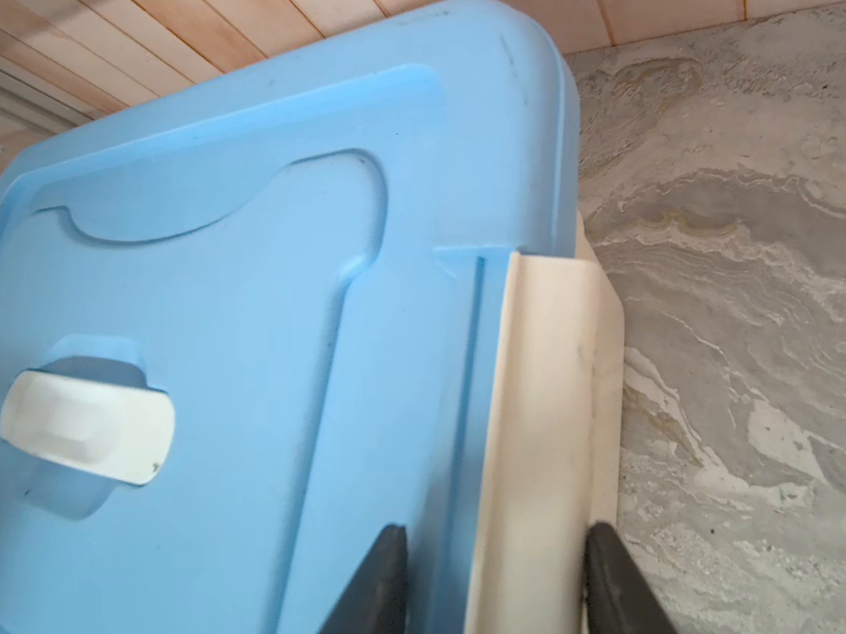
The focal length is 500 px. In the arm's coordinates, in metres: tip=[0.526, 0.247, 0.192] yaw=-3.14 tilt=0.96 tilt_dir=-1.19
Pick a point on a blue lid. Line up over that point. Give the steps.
Blue lid: at (255, 246)
Going straight down, the gripper lands at: (489, 551)
Offset right in the image: about -0.077 m
Offset up in the image: about 0.074 m
Image right, in the arm's axes = (cos(yaw), sin(yaw)) = (cos(-3.14), sin(-3.14)) = (-1.000, -0.002)
Image up, in the arm's axes = (-sin(yaw), cos(yaw)) = (0.002, -1.000)
Move = offset right * image right + offset up * image up = -0.077 * (-1.000, -0.002) + 0.074 * (0.002, -1.000) = (0.077, -0.074) m
Target = tip + move = (0.526, 0.247) + (0.077, -0.074) = (0.603, 0.173) m
Length of the move = sqrt(0.077^2 + (-0.074)^2) = 0.107 m
Lined up before the move (within 0.02 m)? 0.107 >= 0.02, so no
